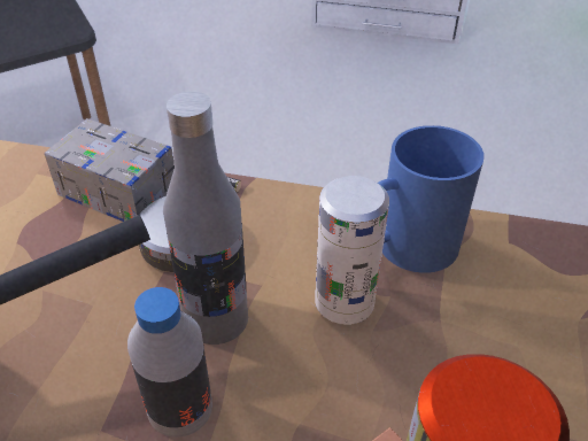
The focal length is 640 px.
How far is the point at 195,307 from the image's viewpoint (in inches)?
20.81

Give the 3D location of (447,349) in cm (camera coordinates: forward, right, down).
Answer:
(56.4, 12.9, 11.0)

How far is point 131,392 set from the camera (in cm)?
52.6

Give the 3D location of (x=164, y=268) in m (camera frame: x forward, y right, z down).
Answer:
(0.614, -0.125, 0.046)

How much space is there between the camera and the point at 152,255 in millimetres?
608

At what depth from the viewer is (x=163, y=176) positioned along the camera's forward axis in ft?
2.21

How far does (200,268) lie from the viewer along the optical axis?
19.39 inches

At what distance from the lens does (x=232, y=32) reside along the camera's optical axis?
2.40m

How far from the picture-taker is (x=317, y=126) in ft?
6.46

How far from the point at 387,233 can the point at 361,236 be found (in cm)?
12.4

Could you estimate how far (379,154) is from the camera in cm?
187.2

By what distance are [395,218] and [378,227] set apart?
101 millimetres

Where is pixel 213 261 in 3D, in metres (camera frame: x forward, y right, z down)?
(0.489, -0.062, 0.031)

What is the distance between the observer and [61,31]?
147.0cm
